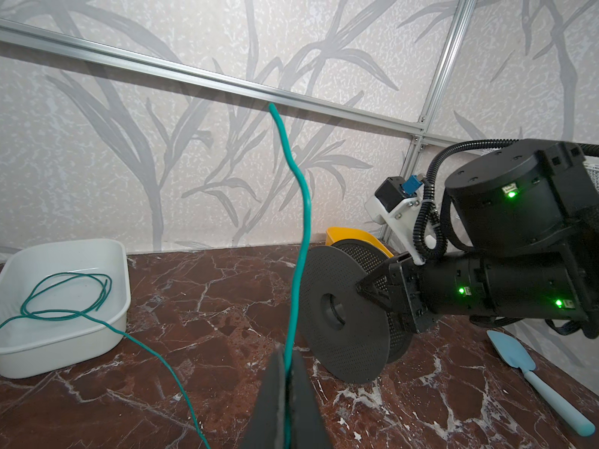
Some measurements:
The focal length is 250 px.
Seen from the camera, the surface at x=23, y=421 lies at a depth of 10.9 inches.
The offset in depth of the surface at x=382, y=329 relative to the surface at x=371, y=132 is -19.3 inches.
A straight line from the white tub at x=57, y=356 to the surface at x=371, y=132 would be 34.1 inches long.
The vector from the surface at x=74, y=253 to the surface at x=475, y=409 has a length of 30.2 inches.
